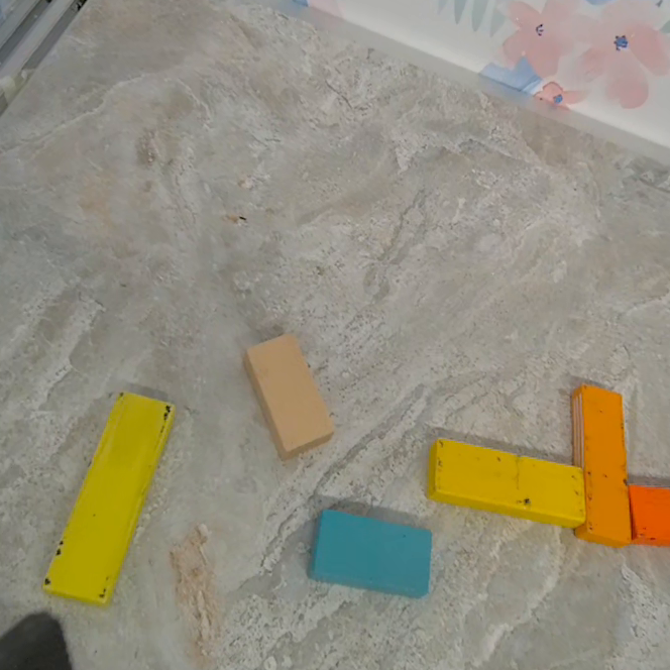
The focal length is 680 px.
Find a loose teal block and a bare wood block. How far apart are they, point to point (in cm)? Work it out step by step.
Loose teal block: at (370, 554), depth ≈ 33.4 cm
Bare wood block: at (288, 397), depth ≈ 36.4 cm
Gap in the image plane ≈ 8.1 cm
Depth gap = 36.4 − 33.4 = 3.0 cm
Distance = √(gap in the image plane² + depth gap²) = √(8.1² + 3.0²) = 8.6 cm
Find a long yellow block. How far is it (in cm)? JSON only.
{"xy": [111, 493], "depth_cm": 31.6}
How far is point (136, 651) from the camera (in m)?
0.300
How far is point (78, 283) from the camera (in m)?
0.378
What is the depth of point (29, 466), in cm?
32.5
